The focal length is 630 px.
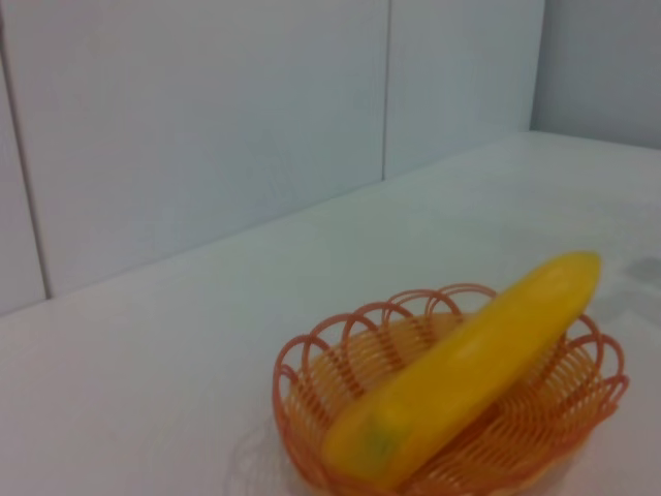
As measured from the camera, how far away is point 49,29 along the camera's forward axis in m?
0.392

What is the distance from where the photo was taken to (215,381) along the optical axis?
0.360 m

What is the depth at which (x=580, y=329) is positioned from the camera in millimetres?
410

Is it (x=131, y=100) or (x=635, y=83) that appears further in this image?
(x=635, y=83)

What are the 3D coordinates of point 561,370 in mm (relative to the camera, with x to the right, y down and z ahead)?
(128, 64, 341)

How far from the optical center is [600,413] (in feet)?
1.003

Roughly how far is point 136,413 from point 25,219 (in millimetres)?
165

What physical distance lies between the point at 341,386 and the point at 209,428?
2.80 inches

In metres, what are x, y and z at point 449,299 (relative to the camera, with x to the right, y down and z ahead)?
(0.085, 0.033, 0.426)

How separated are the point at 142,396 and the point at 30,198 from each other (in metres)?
0.161

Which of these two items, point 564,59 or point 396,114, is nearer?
point 396,114

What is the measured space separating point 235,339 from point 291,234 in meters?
0.182

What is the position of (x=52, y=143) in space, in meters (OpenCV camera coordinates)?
(-0.177, -0.071, 0.414)

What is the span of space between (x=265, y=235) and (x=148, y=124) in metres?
0.149

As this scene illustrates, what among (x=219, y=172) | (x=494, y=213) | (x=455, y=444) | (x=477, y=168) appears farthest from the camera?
(x=477, y=168)

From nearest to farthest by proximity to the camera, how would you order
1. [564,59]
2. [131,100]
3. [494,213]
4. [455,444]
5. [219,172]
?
[455,444], [131,100], [219,172], [494,213], [564,59]

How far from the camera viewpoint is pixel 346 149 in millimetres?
642

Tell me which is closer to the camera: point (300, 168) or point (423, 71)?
point (300, 168)

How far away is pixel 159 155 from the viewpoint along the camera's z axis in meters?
0.477

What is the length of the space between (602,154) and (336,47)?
42.7cm

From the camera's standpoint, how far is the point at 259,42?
0.518 meters

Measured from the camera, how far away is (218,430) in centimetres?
32.1

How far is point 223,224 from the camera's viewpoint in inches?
21.52
